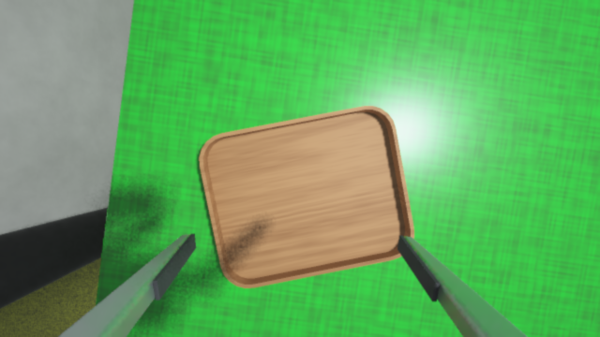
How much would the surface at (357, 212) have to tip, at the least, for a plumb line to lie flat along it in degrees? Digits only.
90
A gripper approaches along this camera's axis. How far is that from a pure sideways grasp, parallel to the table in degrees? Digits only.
88
